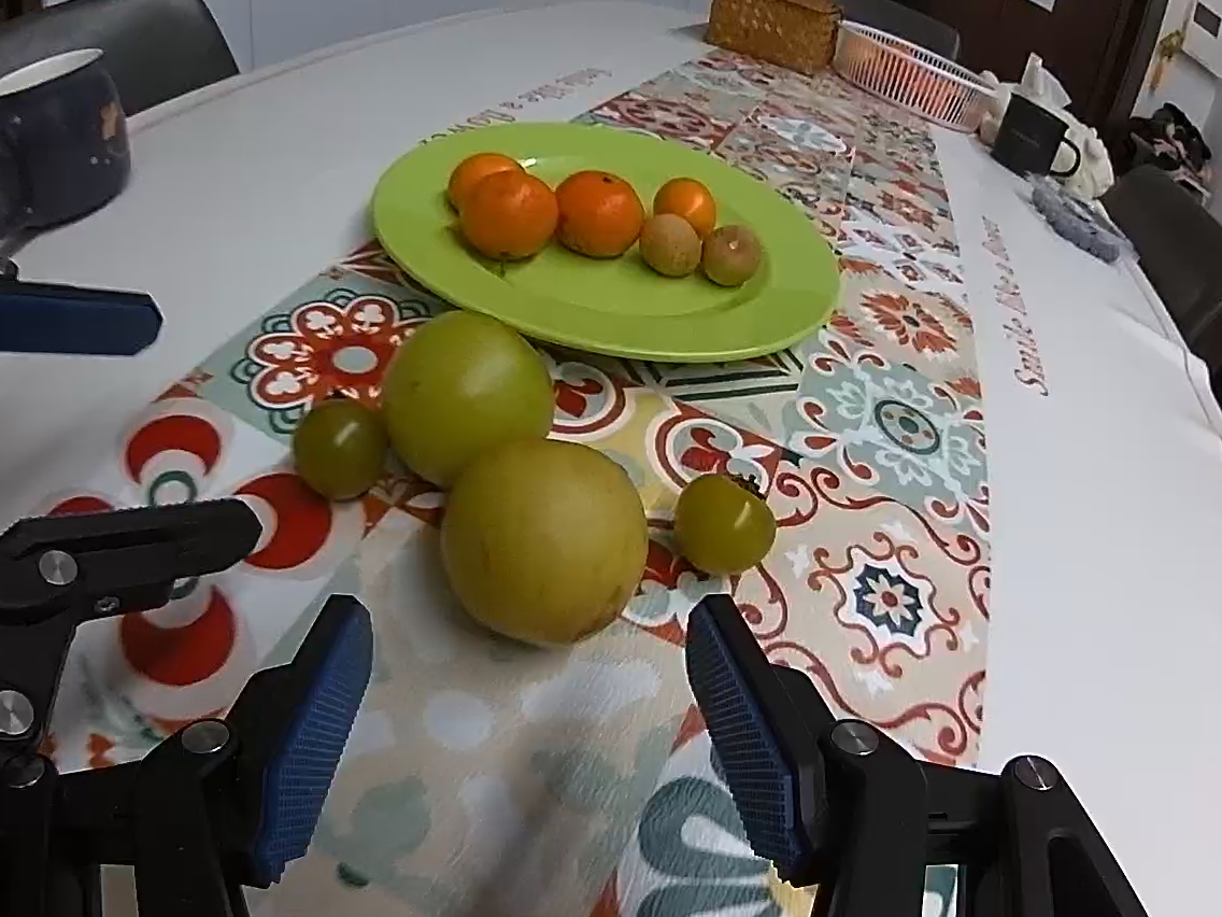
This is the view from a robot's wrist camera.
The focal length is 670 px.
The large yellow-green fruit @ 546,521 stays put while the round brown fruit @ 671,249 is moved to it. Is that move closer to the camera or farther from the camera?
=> closer
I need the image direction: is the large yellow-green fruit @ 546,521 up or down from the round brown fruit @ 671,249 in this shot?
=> down
